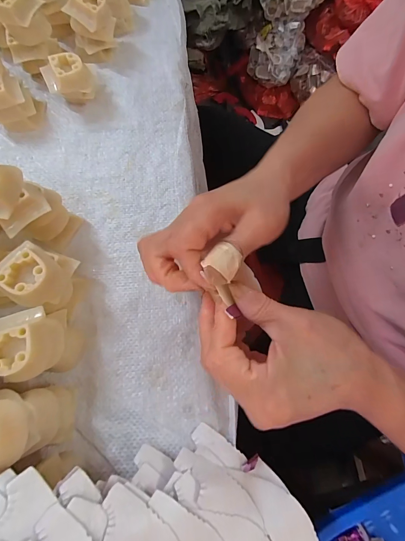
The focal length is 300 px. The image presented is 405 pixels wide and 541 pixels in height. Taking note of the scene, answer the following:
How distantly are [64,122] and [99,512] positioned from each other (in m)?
0.347

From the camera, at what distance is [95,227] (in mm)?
304

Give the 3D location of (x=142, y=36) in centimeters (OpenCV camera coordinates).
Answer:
(-7.6, -29.9, 35.0)

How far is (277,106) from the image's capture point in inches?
43.68

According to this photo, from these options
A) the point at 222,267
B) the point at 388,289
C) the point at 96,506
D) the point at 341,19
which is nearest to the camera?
the point at 222,267

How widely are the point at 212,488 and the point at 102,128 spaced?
0.348 metres

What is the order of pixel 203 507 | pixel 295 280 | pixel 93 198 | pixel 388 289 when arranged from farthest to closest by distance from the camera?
pixel 295 280 → pixel 93 198 → pixel 388 289 → pixel 203 507

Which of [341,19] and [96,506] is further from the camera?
[341,19]

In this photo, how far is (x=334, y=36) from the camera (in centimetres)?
86.1

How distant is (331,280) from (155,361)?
0.220m

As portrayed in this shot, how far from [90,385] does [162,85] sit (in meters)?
0.322

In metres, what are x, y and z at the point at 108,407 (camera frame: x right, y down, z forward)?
(-0.074, 0.107, 0.268)

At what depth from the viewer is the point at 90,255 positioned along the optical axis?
0.976 feet

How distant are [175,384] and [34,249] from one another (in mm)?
157

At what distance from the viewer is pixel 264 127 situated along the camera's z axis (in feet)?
3.784

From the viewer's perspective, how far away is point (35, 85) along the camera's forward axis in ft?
1.113

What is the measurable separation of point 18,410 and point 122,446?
86 millimetres

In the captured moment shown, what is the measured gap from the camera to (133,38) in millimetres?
349

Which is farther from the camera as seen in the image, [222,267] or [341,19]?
[341,19]

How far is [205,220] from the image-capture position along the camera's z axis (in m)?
0.187

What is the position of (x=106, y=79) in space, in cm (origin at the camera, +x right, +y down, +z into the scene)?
(-11.3, -23.0, 33.9)

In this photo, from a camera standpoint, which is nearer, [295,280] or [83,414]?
[83,414]

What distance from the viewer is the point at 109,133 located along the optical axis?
0.324m
